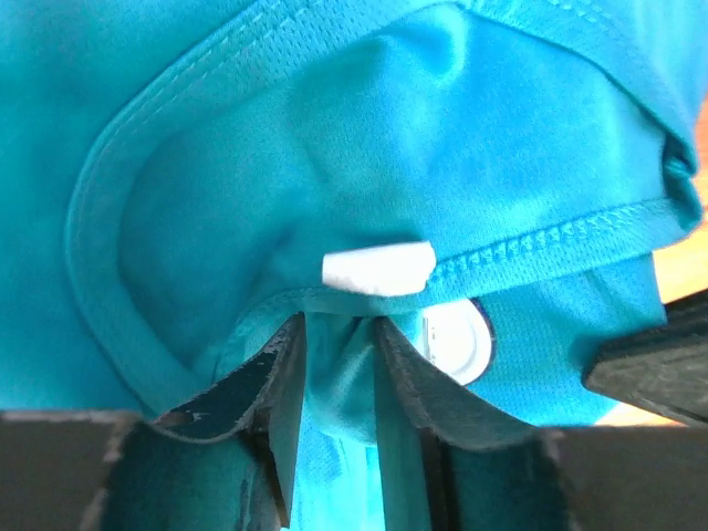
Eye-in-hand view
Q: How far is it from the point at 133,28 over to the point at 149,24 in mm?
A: 4 mm
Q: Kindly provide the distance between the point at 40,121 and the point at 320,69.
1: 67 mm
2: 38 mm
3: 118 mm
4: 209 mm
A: 1
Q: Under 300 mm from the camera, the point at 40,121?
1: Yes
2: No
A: 1
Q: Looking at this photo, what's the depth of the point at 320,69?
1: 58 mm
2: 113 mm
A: 2
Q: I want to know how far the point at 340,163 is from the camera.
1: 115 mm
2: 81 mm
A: 1
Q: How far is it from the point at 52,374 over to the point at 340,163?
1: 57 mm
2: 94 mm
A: 2
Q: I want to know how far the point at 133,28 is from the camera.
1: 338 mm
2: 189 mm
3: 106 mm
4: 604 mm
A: 3
